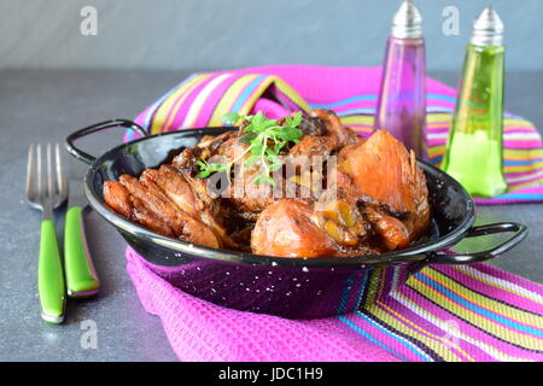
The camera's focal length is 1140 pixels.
(1) Give me the direct distance from the pink textile napkin seen at <243, 329> to the fork with green handle seen at <47, 228>. No need to be exact.
Solution: Roughly 204 mm.
(2) Check: the fork with green handle seen at <47, 228> nearer than 340 mm to camera? Yes or no?
Solution: No.
(3) how far is the black enamel dish seen at <280, 272> from the knife with green handle seen at <77, 247> in real life
No need to be exact.
Solution: Roughly 197 mm.
(4) What's the depth to the pink textile napkin seen at <243, 329>? No need to be exact.
Solution: Roughly 652 mm.
(5) what is distance of the black enamel dish seen at <280, 272> to the camera
No need to be exact.
Solution: Roughly 618 mm.
(6) Which of the spot at pixel <322, 287> and the knife with green handle seen at <77, 247> is at the front, depth-wise?
Solution: The spot at pixel <322, 287>.
